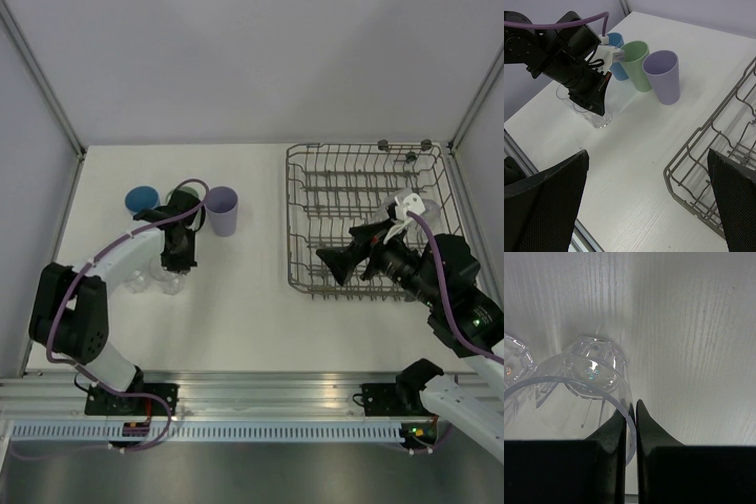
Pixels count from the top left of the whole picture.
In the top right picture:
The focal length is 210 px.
With the gripper as reference, the lilac cup near (662, 76) sits to the right.
In the gripper's forward direction, the gap from the tips to the green cup near (636, 63) measures 37 cm.
The lilac cup near (662, 76) lies ahead of the gripper tips, along the gripper axis, by 31 cm.
Aligning the TCP with the green cup near (636, 63) requires a shift to the left.
